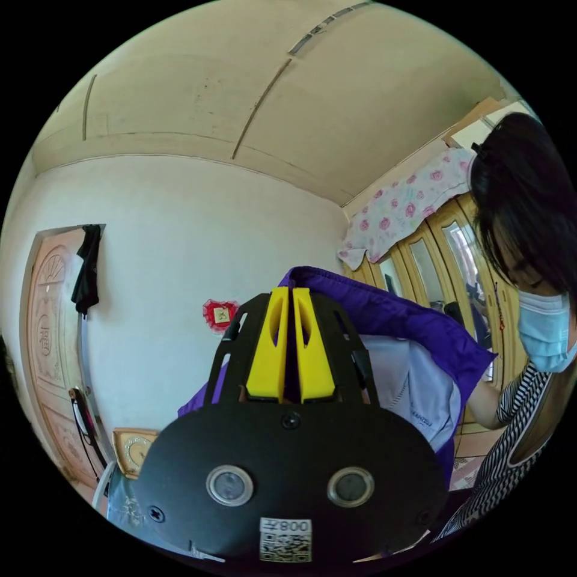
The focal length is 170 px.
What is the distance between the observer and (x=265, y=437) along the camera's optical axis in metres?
0.042

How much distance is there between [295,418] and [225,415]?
0.081ft

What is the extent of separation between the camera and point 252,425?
0.045 meters

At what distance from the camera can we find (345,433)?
1.67 inches

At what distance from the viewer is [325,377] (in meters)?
0.067

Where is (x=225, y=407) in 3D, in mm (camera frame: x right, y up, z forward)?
(-24, -41, 49)

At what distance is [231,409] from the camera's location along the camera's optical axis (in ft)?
0.161

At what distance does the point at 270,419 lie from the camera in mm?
47

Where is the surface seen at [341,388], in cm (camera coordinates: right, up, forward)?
(2.1, -4.0, 6.2)

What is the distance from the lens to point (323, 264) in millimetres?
1995

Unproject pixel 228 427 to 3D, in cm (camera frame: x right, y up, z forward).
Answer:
(-2.1, -4.5, 4.4)

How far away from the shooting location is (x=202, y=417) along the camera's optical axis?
0.148ft

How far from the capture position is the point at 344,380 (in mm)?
64
